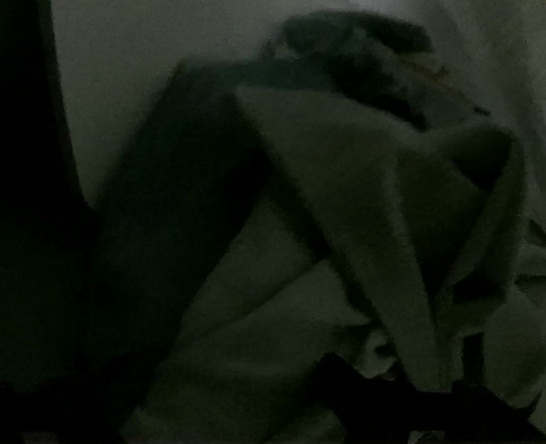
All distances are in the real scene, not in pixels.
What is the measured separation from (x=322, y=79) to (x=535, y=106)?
13.99 inches

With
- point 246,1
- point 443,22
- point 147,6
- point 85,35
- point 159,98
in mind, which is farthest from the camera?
point 443,22

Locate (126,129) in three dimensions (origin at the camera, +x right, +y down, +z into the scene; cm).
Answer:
(-9.1, -6.0, 22.0)

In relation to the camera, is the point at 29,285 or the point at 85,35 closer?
the point at 85,35

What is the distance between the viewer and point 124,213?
201mm

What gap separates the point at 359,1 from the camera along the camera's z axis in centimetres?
43.4

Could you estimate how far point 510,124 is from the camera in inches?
17.12

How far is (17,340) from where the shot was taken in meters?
0.172

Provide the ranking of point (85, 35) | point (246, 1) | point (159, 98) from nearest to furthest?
point (85, 35), point (159, 98), point (246, 1)

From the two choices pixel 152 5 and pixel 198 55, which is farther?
pixel 198 55

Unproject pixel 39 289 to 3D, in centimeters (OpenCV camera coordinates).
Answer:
(-14.1, 3.8, 19.4)

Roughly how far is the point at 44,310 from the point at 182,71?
0.573 ft

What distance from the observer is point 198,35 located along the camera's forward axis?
24.1 cm

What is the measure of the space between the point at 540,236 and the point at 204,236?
50.4 cm

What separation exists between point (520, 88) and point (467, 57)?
0.083 m

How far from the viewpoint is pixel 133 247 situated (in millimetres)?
185

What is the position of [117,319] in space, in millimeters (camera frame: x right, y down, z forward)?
(-77, 47, 170)

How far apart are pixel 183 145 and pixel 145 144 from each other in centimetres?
2.8

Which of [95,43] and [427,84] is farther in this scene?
[427,84]

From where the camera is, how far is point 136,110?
8.71 inches

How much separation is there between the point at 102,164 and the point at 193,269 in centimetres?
9.8

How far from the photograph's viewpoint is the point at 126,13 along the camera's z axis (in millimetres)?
177

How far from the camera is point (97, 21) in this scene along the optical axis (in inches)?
6.39
